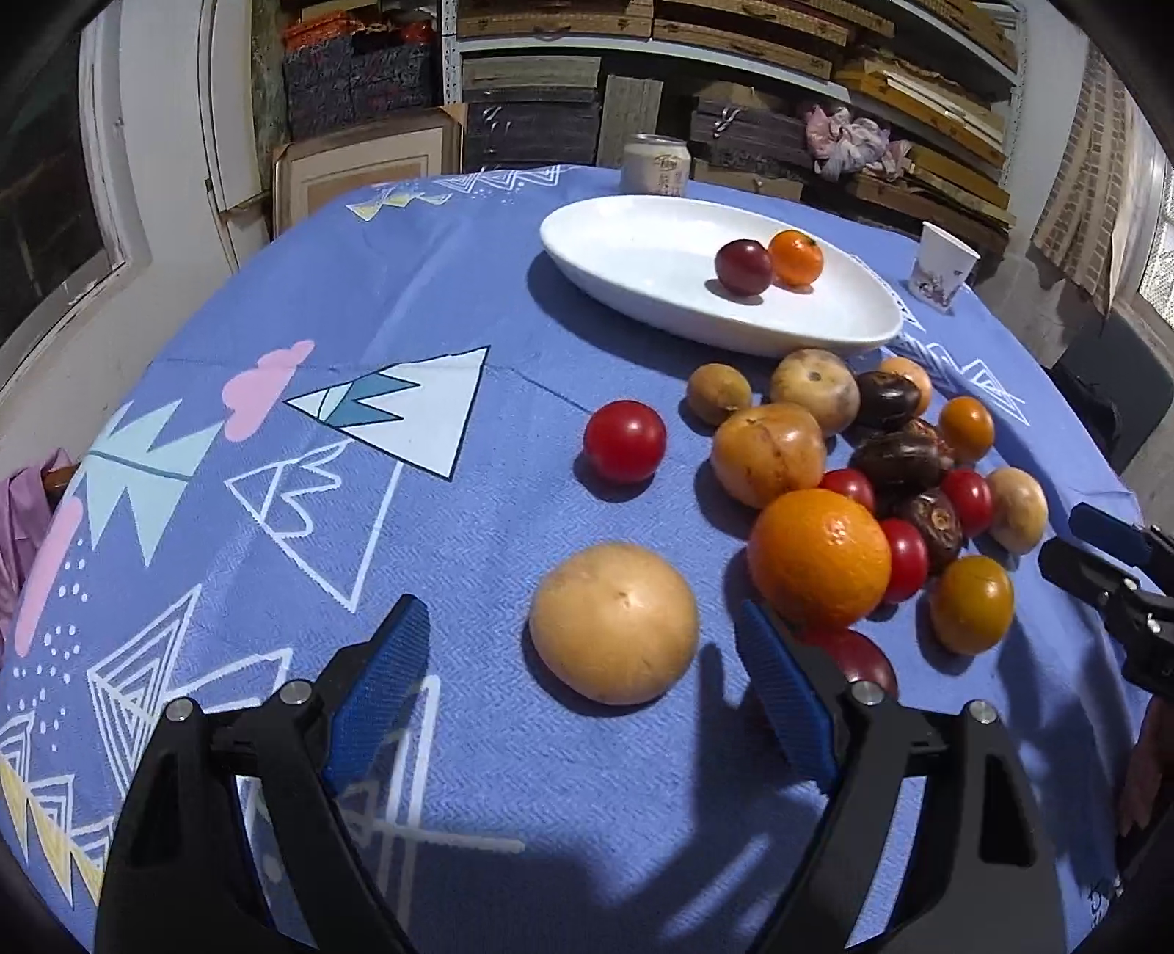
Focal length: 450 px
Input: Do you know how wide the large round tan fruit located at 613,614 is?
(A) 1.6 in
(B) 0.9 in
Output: (A) 1.6 in
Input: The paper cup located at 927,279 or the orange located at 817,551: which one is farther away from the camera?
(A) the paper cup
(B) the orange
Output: (A) the paper cup
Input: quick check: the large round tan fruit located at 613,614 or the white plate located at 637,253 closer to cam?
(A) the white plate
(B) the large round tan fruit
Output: (B) the large round tan fruit
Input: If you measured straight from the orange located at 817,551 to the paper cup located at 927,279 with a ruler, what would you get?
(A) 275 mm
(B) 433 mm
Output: (B) 433 mm
